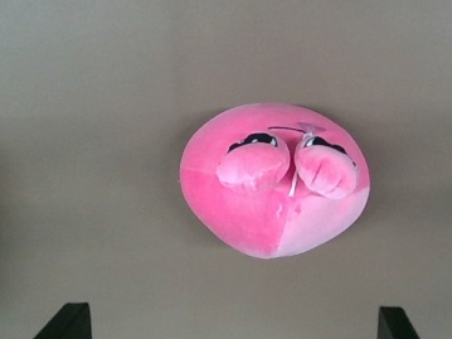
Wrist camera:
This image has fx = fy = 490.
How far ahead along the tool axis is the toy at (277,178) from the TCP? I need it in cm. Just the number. 20.7
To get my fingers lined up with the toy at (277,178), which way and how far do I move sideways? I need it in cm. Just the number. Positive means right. +1.7
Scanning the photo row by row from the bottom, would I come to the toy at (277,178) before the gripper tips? no
